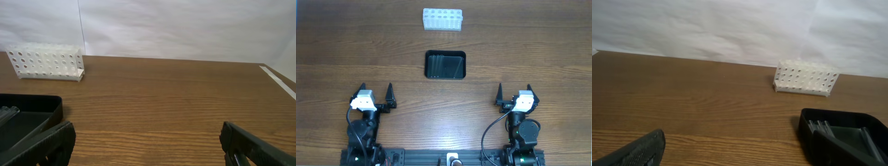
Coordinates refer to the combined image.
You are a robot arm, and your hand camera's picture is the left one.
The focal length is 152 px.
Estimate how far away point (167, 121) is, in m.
0.34
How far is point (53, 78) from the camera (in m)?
0.44
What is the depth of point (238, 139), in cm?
7.8
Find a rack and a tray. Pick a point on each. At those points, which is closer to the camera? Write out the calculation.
Rack: pixel (46, 61), depth ≈ 41.8 cm
Tray: pixel (27, 118), depth ≈ 31.2 cm
Compare the depths: 31.2 < 41.8
Closer: tray
